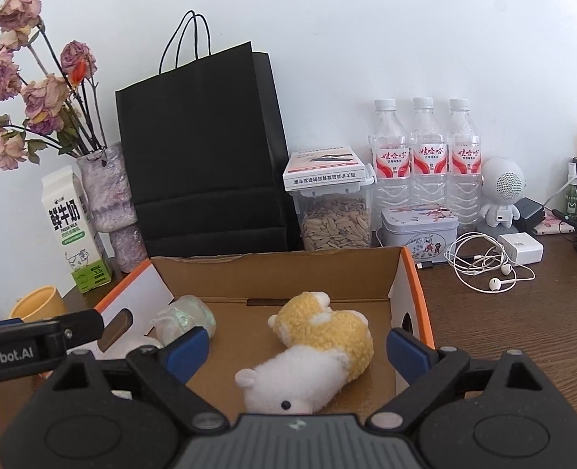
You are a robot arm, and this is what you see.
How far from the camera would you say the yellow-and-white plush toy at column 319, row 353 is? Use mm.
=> 213 mm
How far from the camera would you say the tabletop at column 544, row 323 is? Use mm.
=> 237 mm
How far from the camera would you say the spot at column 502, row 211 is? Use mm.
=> 423 mm
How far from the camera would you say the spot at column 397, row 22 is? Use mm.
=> 384 mm
